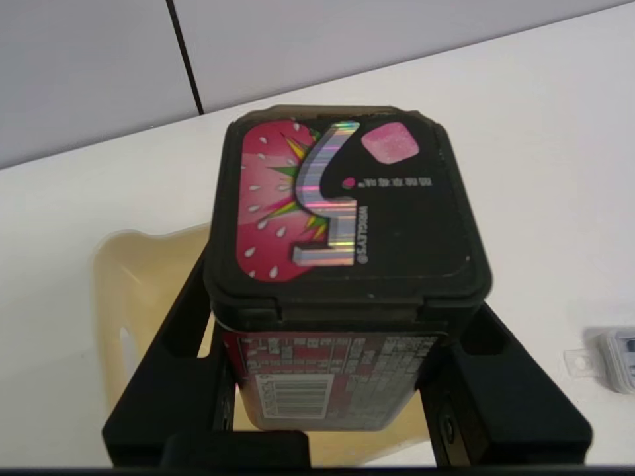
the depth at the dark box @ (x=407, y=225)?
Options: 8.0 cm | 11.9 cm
8.0 cm
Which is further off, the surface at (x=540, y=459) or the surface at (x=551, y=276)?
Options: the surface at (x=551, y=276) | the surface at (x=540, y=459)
the surface at (x=551, y=276)
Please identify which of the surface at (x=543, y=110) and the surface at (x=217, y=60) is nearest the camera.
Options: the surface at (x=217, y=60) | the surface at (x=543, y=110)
the surface at (x=217, y=60)
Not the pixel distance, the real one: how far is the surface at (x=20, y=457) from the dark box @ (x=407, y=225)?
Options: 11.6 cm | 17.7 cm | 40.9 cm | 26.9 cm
26.9 cm
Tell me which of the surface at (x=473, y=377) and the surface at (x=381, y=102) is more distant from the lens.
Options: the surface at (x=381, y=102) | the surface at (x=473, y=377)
the surface at (x=381, y=102)
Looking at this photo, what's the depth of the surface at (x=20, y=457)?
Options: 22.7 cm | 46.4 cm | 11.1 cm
22.7 cm
